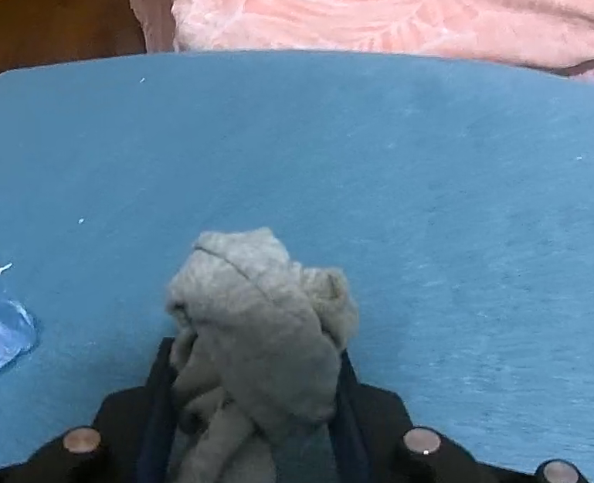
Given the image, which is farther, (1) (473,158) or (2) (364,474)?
(1) (473,158)

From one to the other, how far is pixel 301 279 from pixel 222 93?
212 mm

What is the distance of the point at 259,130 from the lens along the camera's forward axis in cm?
25.2

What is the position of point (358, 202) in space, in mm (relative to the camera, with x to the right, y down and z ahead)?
(27, -17, 209)

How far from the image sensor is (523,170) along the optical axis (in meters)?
0.214

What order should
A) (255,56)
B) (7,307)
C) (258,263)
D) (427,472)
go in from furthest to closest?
(255,56), (7,307), (258,263), (427,472)

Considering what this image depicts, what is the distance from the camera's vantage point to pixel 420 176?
0.217 metres

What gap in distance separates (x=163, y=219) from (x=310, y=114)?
101 mm

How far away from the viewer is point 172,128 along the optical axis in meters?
0.262

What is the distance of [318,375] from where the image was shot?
0.307ft

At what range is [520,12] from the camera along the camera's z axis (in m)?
0.445

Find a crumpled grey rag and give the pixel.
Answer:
(258, 342)

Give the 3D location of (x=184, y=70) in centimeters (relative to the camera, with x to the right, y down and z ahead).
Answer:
(-7.7, -12.0, 31.0)

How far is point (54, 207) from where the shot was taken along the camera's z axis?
22.9cm

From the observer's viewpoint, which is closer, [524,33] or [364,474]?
[364,474]

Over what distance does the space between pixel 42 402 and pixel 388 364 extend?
0.429 feet

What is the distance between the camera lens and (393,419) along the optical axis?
0.284 feet

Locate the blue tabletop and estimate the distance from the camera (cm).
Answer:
(482, 211), 19.9 cm

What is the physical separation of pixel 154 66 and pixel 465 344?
0.283 meters
